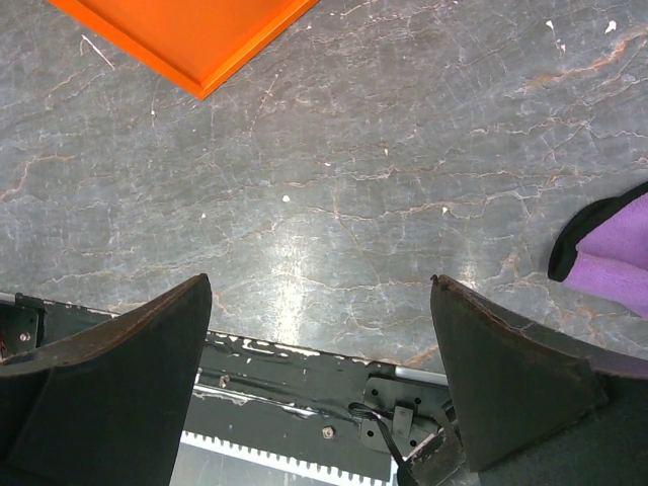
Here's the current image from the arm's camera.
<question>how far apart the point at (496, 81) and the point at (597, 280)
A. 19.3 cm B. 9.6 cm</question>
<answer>A</answer>
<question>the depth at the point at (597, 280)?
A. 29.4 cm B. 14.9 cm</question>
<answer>A</answer>
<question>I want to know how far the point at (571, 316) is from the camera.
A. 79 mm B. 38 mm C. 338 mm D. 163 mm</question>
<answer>C</answer>
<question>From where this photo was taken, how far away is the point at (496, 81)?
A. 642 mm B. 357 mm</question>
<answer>B</answer>
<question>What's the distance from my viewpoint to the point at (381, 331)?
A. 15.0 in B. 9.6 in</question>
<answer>A</answer>
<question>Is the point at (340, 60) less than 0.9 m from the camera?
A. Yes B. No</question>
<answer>A</answer>
